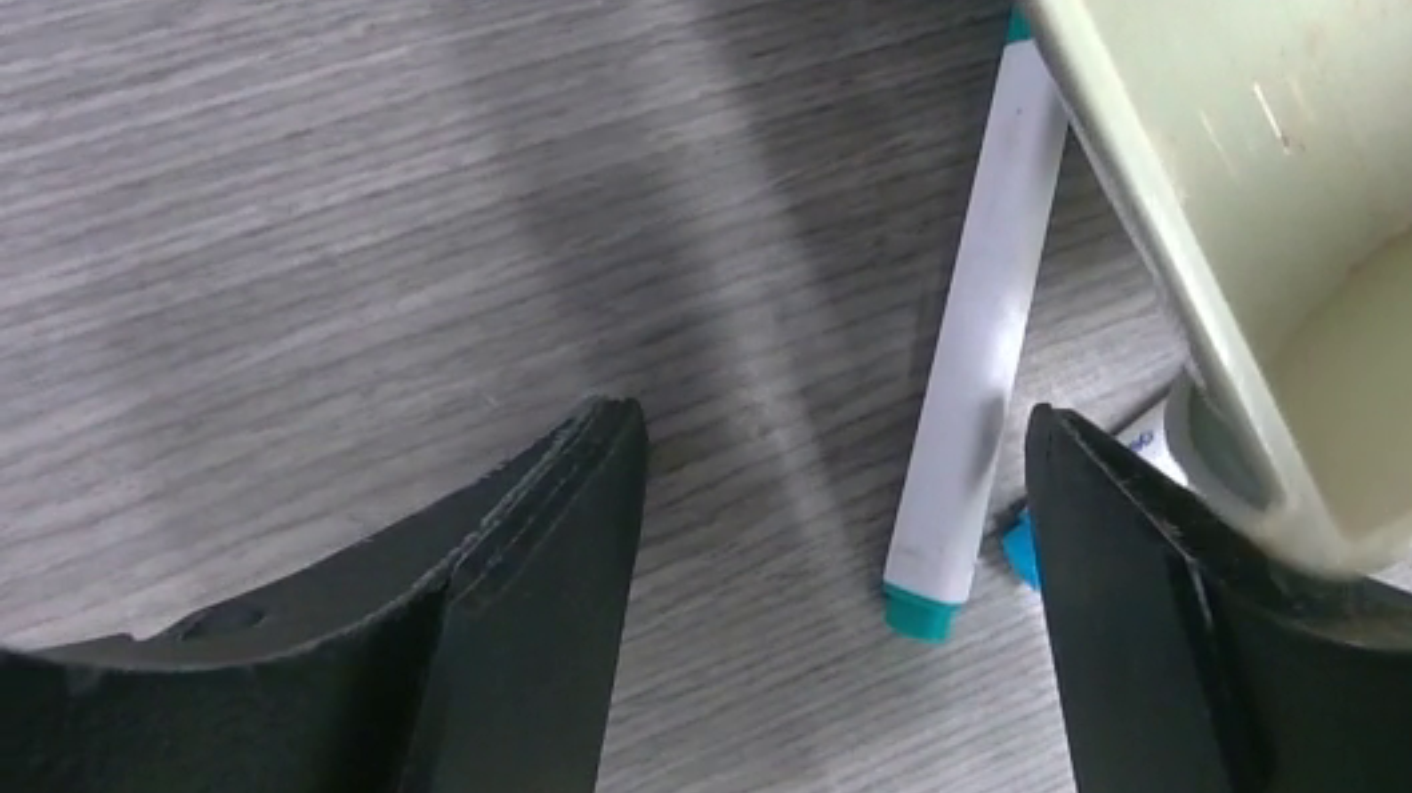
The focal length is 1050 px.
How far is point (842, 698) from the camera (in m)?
0.158
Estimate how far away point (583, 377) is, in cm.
15.2
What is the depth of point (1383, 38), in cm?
15.9
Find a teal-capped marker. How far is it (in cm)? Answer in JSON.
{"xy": [951, 468], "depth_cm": 16.2}
